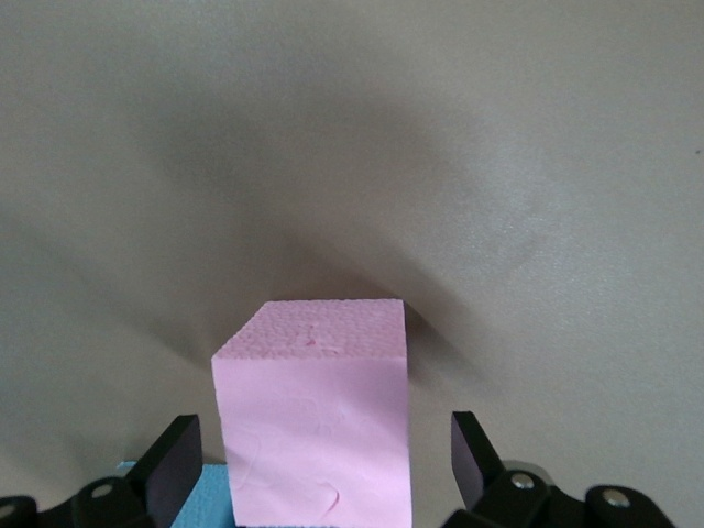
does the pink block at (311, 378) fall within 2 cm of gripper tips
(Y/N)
N
